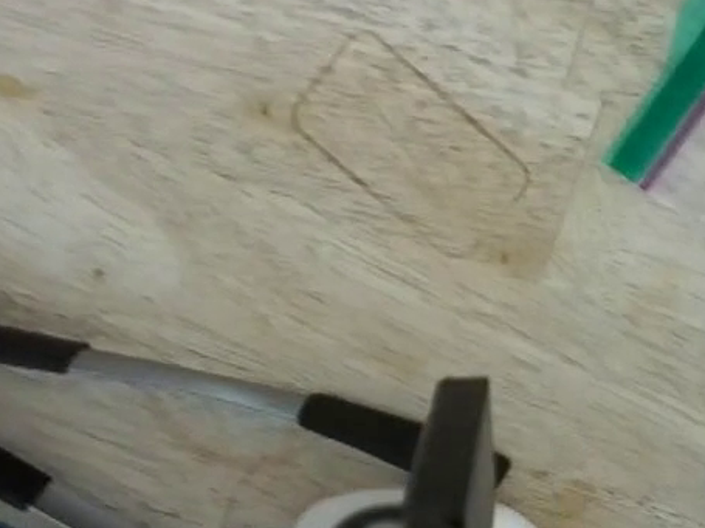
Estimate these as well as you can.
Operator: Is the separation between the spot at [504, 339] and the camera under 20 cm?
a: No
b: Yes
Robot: a
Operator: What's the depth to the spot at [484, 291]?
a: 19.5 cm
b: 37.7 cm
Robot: b
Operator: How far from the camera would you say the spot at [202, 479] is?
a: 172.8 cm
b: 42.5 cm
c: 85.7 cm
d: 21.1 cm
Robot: b
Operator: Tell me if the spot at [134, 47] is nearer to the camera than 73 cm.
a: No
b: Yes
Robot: b
